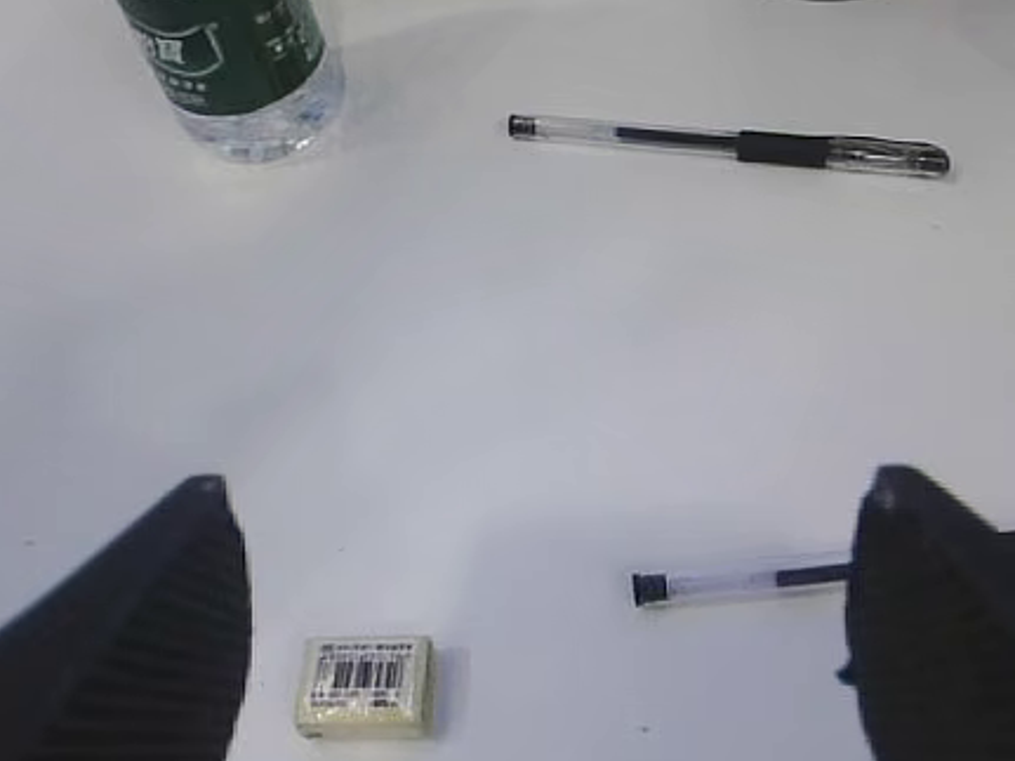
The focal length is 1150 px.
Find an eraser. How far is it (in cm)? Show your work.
Location: (368, 682)
Edge pixels: (297, 687), (436, 687)
Size in the image = 436 − 297 = 139 px
True size ≈ 3.4 cm
Depth = focal length × true size / size in the image = 1150 × 3.4 / 139 = 28.1 cm
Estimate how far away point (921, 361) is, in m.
0.338
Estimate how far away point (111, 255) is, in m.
0.409
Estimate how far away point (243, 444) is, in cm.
35.1
